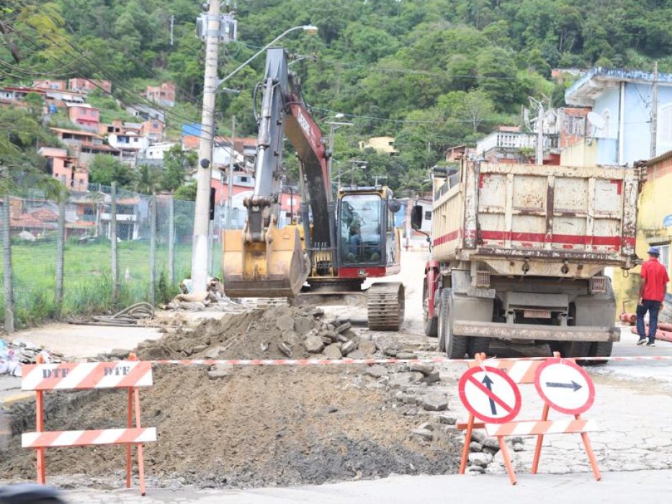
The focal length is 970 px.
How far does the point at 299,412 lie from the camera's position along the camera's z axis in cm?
1034

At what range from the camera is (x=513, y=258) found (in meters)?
14.6

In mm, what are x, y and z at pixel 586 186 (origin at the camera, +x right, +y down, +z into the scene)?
(3820, -1005, 14727)

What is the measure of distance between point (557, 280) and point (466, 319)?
1590mm

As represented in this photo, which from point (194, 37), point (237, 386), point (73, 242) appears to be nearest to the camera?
point (237, 386)

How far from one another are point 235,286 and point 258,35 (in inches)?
1700

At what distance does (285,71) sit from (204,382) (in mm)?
6493

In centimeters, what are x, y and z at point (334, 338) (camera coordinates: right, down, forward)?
(-2, 138, 1543)

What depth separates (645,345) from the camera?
1979 centimetres

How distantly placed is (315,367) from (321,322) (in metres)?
2.43

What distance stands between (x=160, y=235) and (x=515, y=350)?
40.1ft

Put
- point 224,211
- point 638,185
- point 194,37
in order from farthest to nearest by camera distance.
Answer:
1. point 194,37
2. point 224,211
3. point 638,185

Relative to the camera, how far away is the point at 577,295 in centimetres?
1524

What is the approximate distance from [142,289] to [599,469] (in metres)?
17.5

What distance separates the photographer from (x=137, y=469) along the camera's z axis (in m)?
8.26

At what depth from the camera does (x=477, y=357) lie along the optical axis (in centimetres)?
792

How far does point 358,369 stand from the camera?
538 inches

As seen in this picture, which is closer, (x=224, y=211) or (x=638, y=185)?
(x=638, y=185)

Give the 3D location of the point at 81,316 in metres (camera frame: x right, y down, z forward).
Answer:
(-5.28, 1.33, 20.23)

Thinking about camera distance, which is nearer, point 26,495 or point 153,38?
point 26,495

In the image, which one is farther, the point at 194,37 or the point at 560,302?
the point at 194,37

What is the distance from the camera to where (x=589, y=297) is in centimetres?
1530

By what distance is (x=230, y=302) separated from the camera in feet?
95.7
